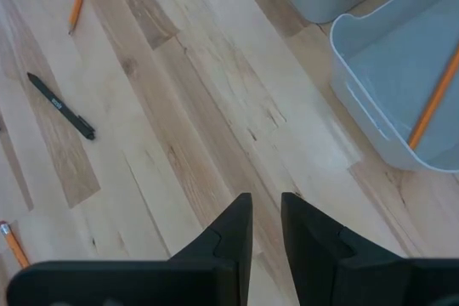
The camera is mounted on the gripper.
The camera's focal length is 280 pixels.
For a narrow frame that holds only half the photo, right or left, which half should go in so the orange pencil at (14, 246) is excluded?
right
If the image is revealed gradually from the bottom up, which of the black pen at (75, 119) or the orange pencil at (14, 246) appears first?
the orange pencil
